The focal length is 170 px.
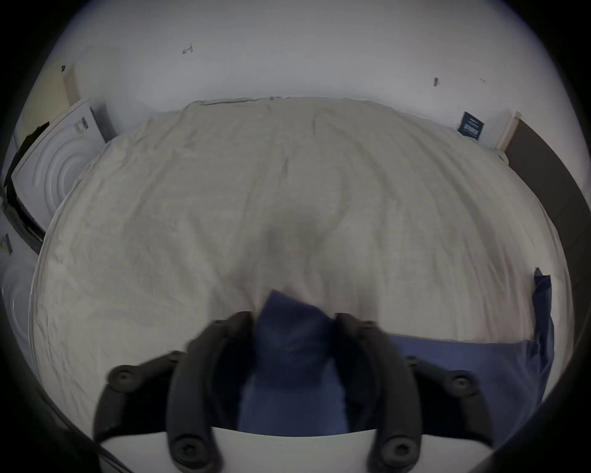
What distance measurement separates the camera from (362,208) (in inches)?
6.35

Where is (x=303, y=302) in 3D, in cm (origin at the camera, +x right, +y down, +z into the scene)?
(0.5, 4.4, 11.4)

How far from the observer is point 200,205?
164 millimetres

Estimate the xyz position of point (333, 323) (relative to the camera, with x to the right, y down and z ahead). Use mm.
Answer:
(26, 59, 110)

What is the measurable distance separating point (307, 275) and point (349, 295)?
0.110 feet

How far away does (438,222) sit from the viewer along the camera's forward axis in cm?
15.5

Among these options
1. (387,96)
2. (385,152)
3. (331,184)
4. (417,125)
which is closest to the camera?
(331,184)

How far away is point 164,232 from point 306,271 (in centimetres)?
14.5

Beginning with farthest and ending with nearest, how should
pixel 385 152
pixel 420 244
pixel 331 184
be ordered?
pixel 385 152
pixel 331 184
pixel 420 244

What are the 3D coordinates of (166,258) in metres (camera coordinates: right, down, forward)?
(-0.116, 0.019, 0.130)

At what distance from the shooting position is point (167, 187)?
18.4 cm

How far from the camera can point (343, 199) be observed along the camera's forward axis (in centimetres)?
16.8

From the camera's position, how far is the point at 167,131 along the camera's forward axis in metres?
0.317

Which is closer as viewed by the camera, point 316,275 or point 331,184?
point 316,275

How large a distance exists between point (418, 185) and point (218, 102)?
639 millimetres

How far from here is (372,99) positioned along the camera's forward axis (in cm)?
50.4

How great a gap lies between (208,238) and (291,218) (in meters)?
0.075

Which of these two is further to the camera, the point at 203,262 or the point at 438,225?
the point at 438,225

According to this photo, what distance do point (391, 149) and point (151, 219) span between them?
35.7 centimetres

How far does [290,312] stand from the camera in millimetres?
109

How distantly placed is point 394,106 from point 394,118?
0.284 meters

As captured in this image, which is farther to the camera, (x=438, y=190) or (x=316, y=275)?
(x=438, y=190)

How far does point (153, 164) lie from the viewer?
0.223 m
